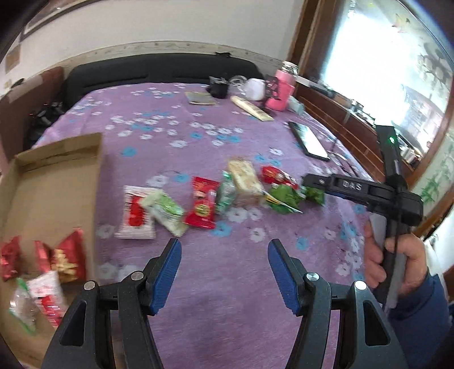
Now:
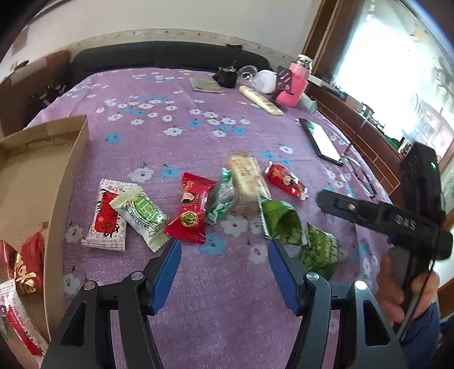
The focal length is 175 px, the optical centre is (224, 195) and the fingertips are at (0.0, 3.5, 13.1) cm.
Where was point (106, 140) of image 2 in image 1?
[121, 154]
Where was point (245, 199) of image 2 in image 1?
[243, 194]
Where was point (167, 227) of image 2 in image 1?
[186, 218]
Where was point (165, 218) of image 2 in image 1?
[184, 211]
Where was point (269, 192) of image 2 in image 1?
[263, 187]
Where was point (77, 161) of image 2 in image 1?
[98, 173]
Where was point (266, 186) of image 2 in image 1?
[260, 183]
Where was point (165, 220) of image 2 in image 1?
[184, 213]
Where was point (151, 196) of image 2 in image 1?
[171, 196]
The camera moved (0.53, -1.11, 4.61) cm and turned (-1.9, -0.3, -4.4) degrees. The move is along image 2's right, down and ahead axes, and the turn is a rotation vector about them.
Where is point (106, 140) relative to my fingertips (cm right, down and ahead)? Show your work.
Match in image 1: (121, 154)
Lens distortion: too large to triangulate
Estimated depth ≈ 19.1 cm
Right of the camera ≈ -16.2 cm
Down from the camera ≈ -7.6 cm
Offset = (right, down, depth) − fingertips = (-16.2, -7.6, 19.1) − (0.0, 3.5, 13.1) = (-16.2, -11.1, 6.0) cm
Between the fingers? no
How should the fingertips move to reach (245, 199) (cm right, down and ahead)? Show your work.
Match in image 1: (243, 194)
Lens distortion: small
With the camera's turn undone = (243, 194) rotated by (1.9, 0.3, 4.4) degrees = (244, 190)
Disparity in y = 190 − 199 = -9 px, too small to triangulate
Estimated depth ≈ 17.7 cm
Right of the camera = (x − centre x) × depth / focal length = (245 − 224) × 17.7 / 175 = 2.1 cm
Down from the camera = (y − centre y) × depth / focal length = (199 − 195) × 17.7 / 175 = 0.4 cm
Offset = (right, down, depth) − fingertips = (2.1, 0.4, 17.7) − (0.0, 3.5, 13.1) = (2.1, -3.1, 4.6) cm
Between the fingers? no
